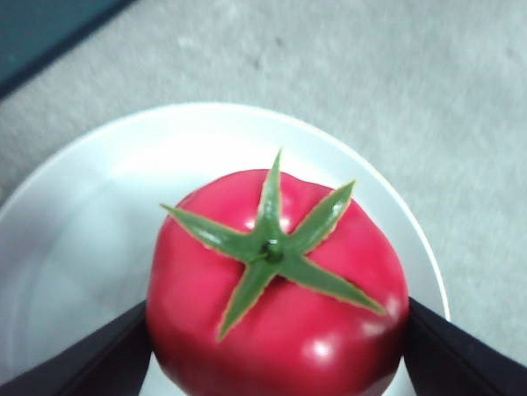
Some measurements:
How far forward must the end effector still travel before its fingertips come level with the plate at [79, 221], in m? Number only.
0.054
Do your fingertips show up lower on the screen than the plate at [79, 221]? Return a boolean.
true
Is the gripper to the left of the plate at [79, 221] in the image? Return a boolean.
false
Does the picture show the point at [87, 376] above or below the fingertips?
below
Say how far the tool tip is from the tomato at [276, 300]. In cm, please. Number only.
3.4
